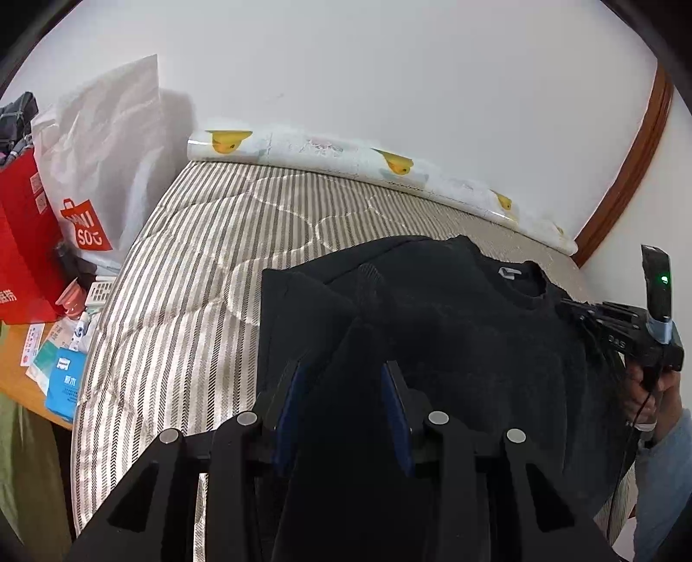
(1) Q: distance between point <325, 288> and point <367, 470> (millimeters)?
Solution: About 117mm
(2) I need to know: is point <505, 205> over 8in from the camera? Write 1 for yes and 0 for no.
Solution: 1
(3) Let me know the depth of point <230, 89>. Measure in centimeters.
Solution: About 26.0cm
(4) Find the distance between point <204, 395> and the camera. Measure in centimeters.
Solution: About 13.7cm
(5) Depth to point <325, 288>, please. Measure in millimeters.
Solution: About 179mm
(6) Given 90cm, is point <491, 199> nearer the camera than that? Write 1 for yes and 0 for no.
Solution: 1
